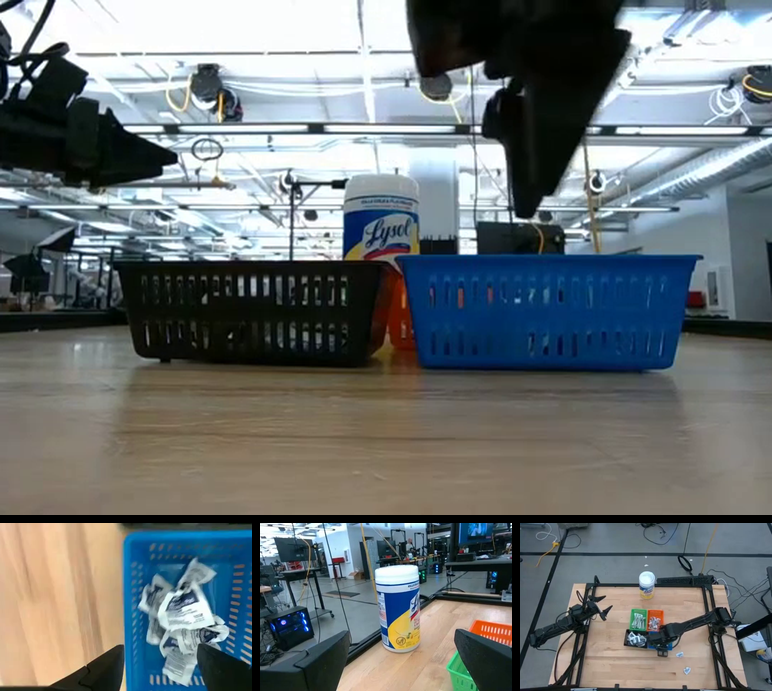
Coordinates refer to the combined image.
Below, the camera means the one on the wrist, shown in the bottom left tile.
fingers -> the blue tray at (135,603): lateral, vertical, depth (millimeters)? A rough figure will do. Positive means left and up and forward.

[18, 17, 50]

